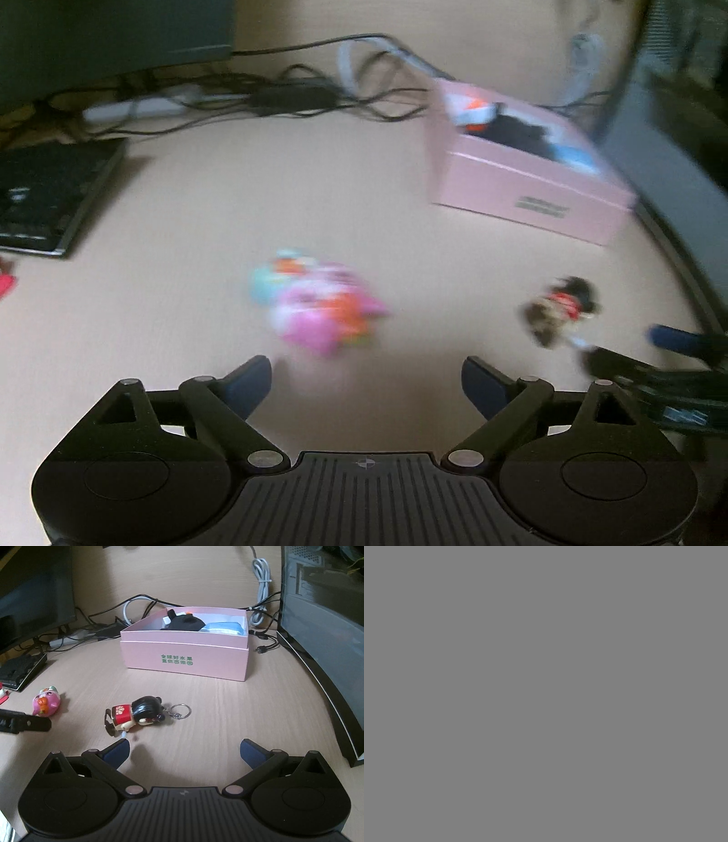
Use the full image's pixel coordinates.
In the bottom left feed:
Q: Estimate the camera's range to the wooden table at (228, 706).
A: About 7.8 in from the camera.
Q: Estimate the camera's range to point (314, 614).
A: About 7.2 in from the camera.
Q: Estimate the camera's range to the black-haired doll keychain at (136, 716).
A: About 6.6 in from the camera.
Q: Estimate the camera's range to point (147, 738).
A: About 6.6 in from the camera.
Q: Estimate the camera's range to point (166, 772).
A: About 5.5 in from the camera.
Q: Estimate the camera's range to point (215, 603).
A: About 16.0 in from the camera.
